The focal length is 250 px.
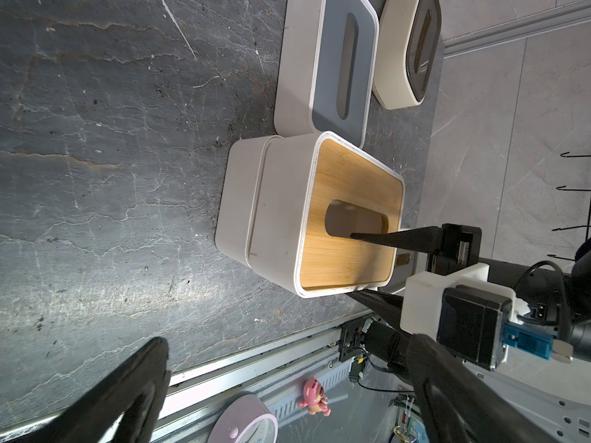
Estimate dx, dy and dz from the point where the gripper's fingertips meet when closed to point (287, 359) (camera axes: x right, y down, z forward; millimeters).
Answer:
(-9, 149, 288)

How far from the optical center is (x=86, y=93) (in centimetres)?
17.2

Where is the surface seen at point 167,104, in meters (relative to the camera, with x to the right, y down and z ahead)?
(-0.113, -0.096, 0.211)

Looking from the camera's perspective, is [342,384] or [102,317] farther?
[342,384]

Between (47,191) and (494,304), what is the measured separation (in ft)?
0.902

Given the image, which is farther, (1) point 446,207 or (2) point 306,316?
(1) point 446,207

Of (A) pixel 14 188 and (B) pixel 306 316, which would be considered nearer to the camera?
(A) pixel 14 188

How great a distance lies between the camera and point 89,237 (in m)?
0.187

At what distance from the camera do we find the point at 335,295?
461 mm

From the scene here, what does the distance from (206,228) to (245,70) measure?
6.46 inches

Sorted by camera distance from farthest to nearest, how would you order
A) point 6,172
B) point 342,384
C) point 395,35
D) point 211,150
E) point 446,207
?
point 446,207 → point 342,384 → point 395,35 → point 211,150 → point 6,172

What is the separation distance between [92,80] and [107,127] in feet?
0.101

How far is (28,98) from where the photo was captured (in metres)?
0.152

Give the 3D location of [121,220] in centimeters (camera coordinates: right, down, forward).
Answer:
(-14.3, -0.1, 20.0)

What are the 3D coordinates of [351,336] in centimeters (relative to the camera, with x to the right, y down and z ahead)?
(10.9, 21.2, 50.3)

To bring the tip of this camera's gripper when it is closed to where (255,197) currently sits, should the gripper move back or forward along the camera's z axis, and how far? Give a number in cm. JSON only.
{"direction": "forward", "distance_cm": 12.5}

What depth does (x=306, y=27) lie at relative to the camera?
264mm

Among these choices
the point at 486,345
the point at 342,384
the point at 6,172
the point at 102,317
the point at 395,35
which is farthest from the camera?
the point at 342,384

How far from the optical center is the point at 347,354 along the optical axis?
0.501 meters

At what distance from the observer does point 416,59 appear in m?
0.419

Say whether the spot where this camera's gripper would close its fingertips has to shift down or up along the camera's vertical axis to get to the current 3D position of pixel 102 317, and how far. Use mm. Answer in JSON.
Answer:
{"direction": "down", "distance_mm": 27}

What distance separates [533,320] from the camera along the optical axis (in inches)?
7.12

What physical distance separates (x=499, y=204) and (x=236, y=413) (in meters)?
0.761

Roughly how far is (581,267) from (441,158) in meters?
0.692

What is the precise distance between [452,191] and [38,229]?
874 mm

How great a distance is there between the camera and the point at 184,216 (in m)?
0.237

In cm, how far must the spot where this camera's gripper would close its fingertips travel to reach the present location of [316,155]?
12.9
